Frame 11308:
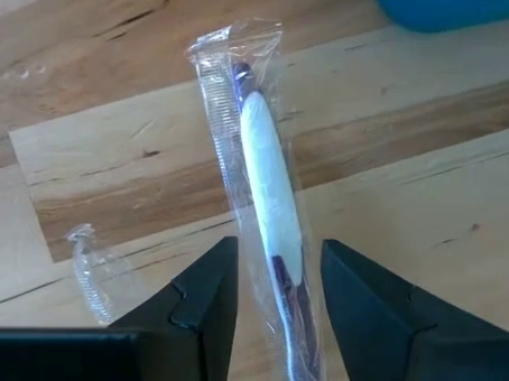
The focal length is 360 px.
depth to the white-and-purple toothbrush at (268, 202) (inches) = 4.2
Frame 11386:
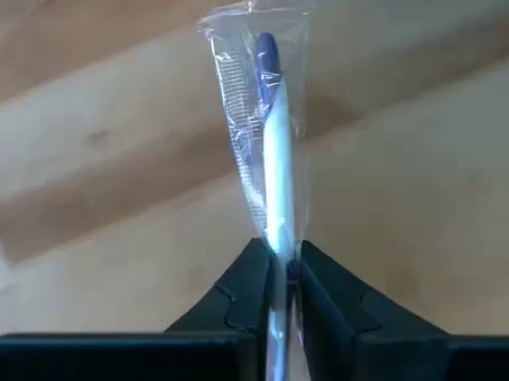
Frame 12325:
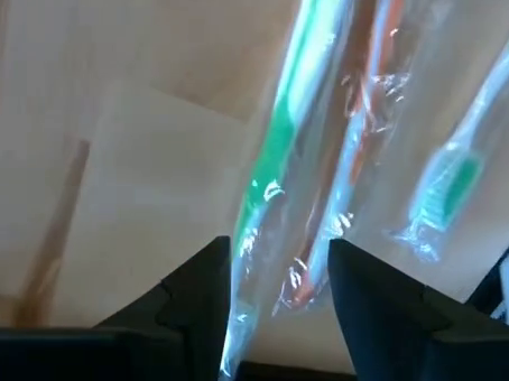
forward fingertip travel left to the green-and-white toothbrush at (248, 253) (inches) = 0.9
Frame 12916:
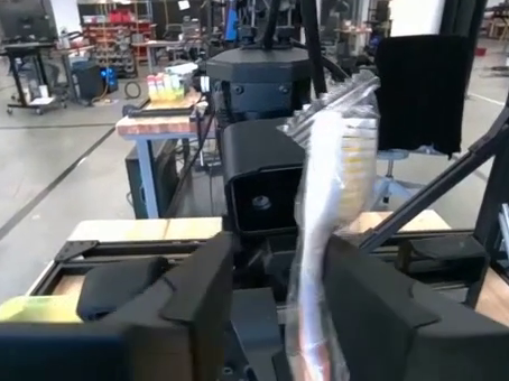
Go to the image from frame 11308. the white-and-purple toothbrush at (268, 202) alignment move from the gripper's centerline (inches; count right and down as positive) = [-0.1, -0.7]
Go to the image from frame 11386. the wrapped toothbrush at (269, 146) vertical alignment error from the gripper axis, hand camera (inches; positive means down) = -1.3
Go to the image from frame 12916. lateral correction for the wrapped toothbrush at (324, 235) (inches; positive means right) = 0.5
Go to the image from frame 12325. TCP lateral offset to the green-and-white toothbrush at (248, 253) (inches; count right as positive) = -0.3
